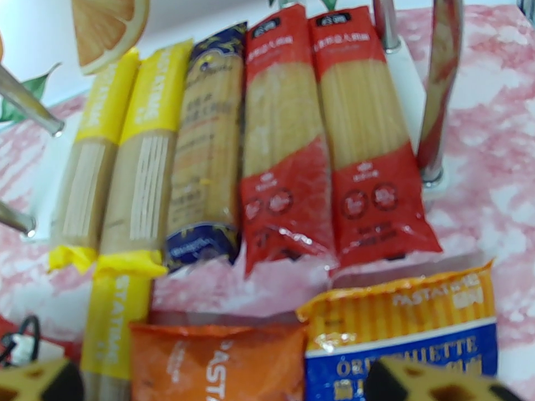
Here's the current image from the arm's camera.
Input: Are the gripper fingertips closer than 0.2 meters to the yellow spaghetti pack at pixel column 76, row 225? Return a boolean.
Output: false
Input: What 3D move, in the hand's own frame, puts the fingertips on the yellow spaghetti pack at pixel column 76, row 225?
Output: left 0.146 meters, down 0.089 meters, forward 0.241 meters
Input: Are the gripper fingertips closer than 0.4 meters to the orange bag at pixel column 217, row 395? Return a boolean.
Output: true
